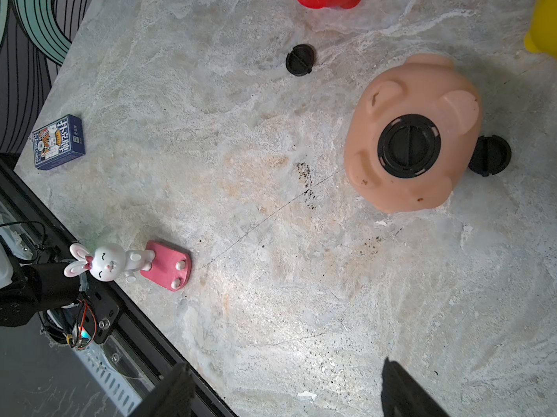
<question>If the camera pans steadily, which direction, right or left, makes the seated plug seen at (x=409, y=146) drop out of view soonest?</question>
<answer>Left</answer>
<question>If something struck the seated plug seen at (x=409, y=146) on its left as seen in the photo, would the seated plug seen at (x=409, y=146) move toward the edge or the middle of the frame?</question>
<answer>The edge</answer>
<question>With the camera's leftward direction counted as positive, is the sideways correction the gripper needs to line up with the side plug seen at (x=490, y=155) positive or negative?</question>
<answer>Negative</answer>
